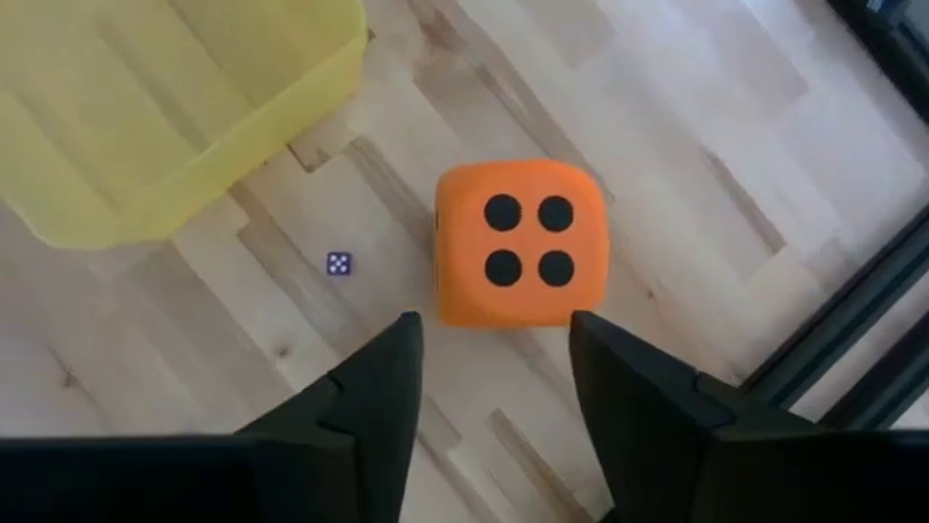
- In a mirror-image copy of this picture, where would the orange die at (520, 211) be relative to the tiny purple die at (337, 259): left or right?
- left
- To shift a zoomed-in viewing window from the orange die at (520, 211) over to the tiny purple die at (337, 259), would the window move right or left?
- left
